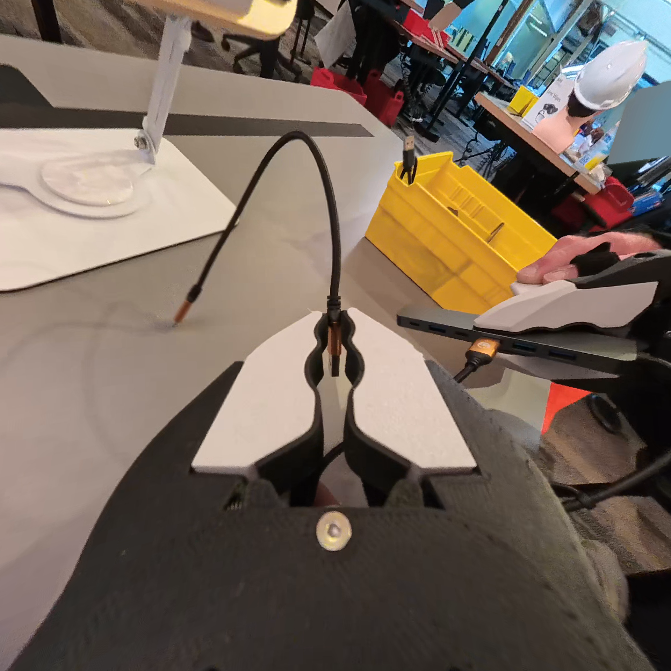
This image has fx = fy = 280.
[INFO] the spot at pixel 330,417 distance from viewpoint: 23.8 centimeters.
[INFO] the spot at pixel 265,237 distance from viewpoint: 32.3 centimeters.
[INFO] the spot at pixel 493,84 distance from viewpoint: 496.4 centimeters.
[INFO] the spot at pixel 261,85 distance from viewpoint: 54.7 centimeters.
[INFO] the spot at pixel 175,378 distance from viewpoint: 20.4 centimeters.
